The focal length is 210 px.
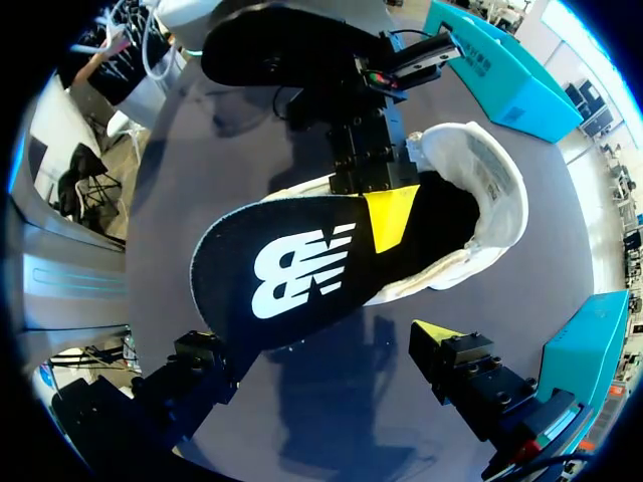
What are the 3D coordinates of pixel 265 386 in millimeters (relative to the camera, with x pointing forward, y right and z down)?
(186, -76, 152)

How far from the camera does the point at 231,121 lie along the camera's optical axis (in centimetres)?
24.4

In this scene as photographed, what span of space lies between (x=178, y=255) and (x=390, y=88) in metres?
0.270

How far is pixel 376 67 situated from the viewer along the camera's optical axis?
0.266ft

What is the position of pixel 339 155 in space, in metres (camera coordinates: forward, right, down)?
(0.116, 0.002, -0.054)

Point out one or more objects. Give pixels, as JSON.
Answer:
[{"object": "insole", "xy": [302, 266]}]

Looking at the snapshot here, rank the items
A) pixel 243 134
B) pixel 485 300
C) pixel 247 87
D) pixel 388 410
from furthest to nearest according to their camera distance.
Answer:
pixel 247 87 > pixel 243 134 > pixel 485 300 > pixel 388 410

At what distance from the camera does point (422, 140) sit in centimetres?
10.4

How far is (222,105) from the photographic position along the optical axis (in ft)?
0.824

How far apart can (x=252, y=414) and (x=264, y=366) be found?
0.076 meters

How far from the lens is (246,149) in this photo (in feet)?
0.769

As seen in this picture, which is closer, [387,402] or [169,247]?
[387,402]

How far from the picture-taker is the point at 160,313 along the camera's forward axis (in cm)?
19.4

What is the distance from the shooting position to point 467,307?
20.5 centimetres

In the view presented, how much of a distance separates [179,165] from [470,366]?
1.198 feet

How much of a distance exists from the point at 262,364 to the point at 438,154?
0.241 m

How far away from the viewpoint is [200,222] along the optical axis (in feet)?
0.708
